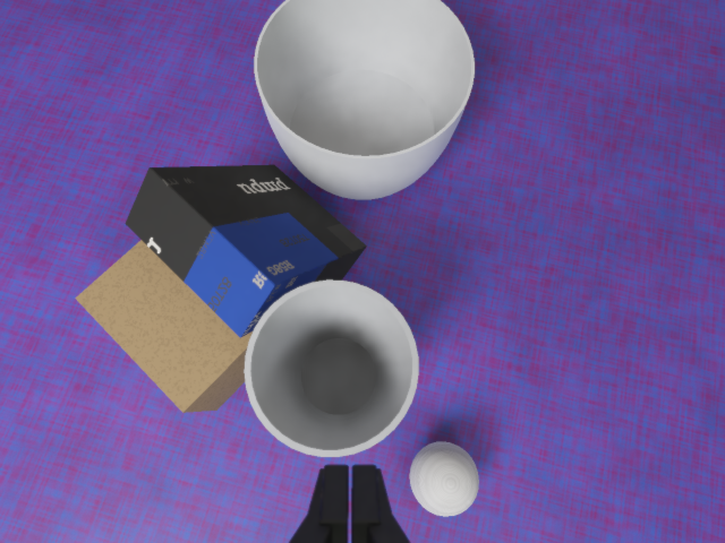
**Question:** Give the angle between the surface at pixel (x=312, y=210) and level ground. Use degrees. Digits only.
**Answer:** 52

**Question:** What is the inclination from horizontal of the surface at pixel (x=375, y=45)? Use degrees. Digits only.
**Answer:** 78

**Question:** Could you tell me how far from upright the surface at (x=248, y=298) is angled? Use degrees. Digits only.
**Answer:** 52

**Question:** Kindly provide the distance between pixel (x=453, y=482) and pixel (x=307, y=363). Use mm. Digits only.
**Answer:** 122

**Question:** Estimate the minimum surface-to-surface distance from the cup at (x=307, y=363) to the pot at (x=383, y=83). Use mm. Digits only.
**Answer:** 84

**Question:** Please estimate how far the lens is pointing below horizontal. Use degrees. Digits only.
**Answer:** 74

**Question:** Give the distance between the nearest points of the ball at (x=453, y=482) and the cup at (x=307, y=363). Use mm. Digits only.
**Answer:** 39

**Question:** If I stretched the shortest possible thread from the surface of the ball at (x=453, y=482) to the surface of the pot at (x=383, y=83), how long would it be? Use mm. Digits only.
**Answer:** 173

